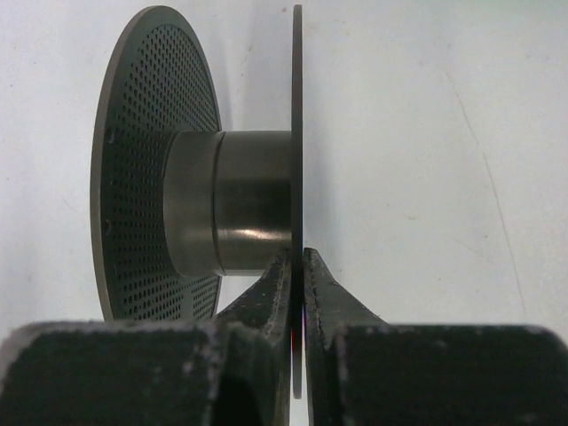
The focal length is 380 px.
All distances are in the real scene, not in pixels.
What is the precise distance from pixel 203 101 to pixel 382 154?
0.161 metres

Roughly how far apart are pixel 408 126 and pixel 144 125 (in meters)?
0.225

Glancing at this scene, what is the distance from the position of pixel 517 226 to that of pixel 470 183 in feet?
0.153

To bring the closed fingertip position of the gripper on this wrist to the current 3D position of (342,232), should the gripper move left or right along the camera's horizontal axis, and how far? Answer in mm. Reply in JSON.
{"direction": "right", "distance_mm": 44}

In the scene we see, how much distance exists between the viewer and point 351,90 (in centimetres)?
33.3

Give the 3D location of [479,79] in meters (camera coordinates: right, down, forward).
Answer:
(0.155, -0.106, 0.295)

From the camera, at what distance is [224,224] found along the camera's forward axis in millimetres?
171

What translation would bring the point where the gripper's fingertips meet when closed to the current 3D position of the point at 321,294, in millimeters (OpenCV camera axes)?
(4, 3, -52)

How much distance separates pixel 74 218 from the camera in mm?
440

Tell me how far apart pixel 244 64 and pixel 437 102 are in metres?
0.187

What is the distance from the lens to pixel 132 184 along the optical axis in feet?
0.484

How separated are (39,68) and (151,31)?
0.411 meters

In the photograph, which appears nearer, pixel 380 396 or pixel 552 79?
pixel 380 396

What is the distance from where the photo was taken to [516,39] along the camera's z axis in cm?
28.8

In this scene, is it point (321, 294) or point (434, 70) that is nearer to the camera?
point (321, 294)

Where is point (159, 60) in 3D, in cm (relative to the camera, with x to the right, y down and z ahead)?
(-5.6, -6.9, 17.4)

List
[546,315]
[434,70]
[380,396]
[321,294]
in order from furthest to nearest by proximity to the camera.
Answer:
[434,70]
[546,315]
[321,294]
[380,396]

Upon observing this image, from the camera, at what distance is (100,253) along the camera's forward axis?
127 mm

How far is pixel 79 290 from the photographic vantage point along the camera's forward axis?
16.88 inches

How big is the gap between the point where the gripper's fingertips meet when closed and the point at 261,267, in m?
0.037

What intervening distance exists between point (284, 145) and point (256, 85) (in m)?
0.213

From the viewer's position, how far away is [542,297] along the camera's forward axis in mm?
267

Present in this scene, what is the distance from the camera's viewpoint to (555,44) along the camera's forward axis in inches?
10.93

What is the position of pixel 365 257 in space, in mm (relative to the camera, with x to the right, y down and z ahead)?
(68, 37, 317)

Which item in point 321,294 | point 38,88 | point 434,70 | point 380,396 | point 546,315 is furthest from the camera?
point 38,88

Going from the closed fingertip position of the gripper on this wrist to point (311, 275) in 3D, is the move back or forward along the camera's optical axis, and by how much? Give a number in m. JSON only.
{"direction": "back", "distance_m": 0.037}

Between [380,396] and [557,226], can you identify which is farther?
[557,226]
